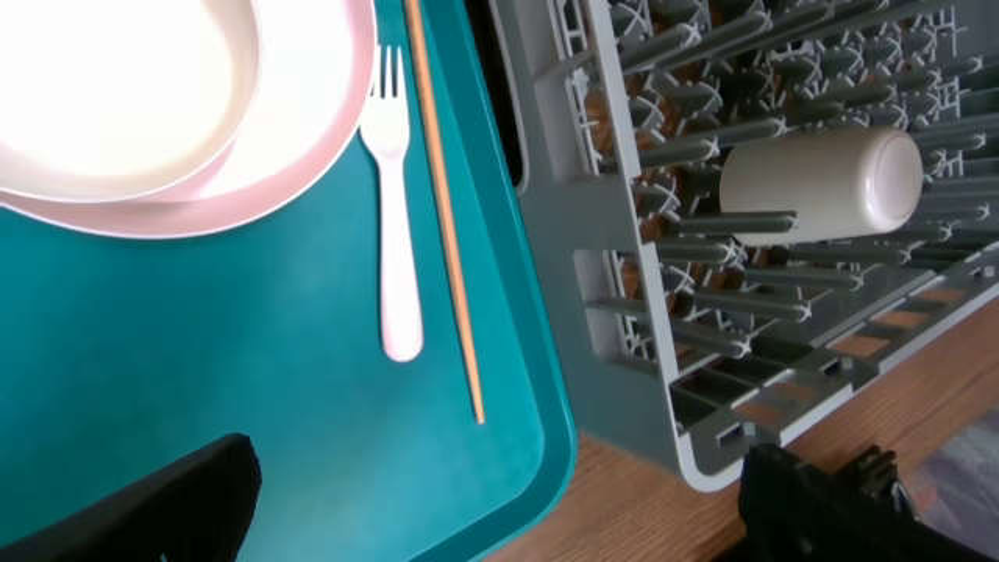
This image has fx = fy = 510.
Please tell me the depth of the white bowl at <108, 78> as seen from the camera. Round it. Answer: ~21 cm
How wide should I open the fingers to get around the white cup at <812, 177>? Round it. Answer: ~6 cm
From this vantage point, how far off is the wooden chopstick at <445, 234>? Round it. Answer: ~28 cm
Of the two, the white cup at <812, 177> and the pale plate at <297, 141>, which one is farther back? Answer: The white cup
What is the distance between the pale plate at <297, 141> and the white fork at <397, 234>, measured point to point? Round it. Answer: ~6 cm
